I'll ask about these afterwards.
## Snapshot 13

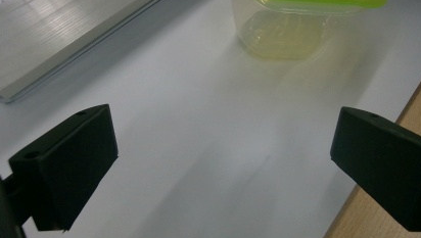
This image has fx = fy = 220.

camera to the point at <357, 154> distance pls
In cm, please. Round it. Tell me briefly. Approximately 7 cm.
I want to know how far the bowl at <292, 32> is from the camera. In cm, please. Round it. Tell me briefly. 19 cm from the camera.
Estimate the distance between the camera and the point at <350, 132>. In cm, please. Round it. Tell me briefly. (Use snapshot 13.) Looks like 7 cm.
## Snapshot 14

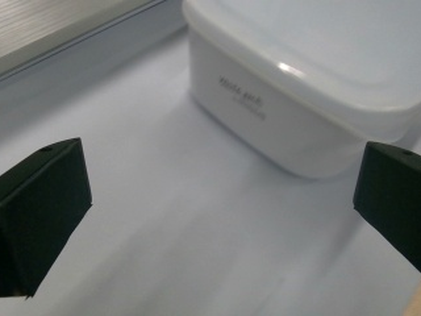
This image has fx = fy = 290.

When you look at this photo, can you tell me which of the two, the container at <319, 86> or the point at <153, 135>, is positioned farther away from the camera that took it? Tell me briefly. The point at <153, 135>.
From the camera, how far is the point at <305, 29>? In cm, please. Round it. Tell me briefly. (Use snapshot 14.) About 12 cm.
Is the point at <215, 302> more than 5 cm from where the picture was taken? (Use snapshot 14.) Yes
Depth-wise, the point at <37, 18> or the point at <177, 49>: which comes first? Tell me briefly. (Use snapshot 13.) The point at <177, 49> is closest.
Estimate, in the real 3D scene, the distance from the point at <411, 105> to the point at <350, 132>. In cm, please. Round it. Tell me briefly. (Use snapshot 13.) approx 11 cm
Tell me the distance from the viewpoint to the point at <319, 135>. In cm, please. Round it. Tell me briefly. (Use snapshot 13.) Looks like 14 cm.
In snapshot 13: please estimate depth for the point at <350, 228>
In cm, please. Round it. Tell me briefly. 11 cm, roughly.
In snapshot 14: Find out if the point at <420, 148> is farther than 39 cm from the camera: No
